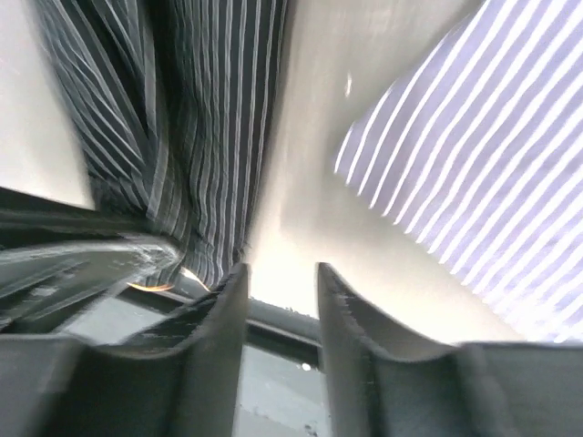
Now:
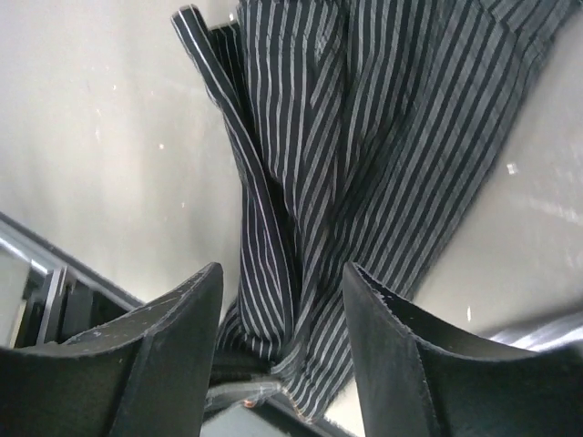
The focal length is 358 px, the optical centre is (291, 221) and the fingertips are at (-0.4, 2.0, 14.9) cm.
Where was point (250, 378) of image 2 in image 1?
[121, 237]
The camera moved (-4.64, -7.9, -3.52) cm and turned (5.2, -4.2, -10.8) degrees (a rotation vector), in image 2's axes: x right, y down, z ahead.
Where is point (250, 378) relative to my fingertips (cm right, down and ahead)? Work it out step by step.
In image 1: (121, 237)
Lens distortion: small
With the camera's turn undone = (121, 237) rotated by (-5.2, 4.2, 10.8) degrees = (148, 240)
Parallax in y = 240 − 378 = -138 px
Pixels from centre = 240 − 221 = 19 px
Depth = (focal length × move down − pixels from centre × move ahead) ÷ parallax = (358 × (-7.9) − 19 × (-3.52)) ÷ (-138) = (-2828.2 − (-66.88)) ÷ (-138) = -2761.32 ÷ (-138) = 20.0 cm
Right of the camera = (x − centre x) × depth ÷ focal length = (250 − 291) × 20.0 ÷ 358 = -2.3 cm
Down from the camera = (y − centre y) × depth ÷ focal length = (378 − 221) × 20.0 ÷ 358 = 8.8 cm
Offset = (right, down, depth) − fingertips = (-2.3, 8.8, 20.0) − (-0.4, 2.0, 14.9) = (-1.9, 6.8, 5.1) cm
If I closed now, would that point be between the fingertips? no
